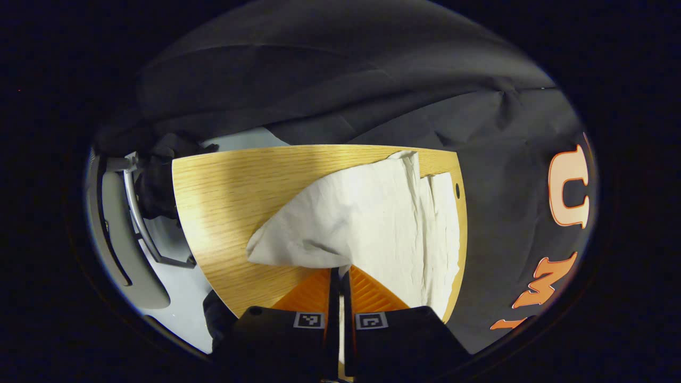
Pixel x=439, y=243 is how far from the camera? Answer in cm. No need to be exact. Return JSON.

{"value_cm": 28}

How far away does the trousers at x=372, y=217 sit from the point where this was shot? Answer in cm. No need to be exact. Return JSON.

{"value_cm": 17}

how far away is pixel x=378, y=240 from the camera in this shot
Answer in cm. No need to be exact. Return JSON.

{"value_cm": 17}

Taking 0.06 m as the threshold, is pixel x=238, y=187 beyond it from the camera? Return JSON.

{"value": true}

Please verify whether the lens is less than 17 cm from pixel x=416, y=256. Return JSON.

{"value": false}

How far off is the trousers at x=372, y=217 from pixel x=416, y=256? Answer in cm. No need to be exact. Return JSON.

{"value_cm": 12}

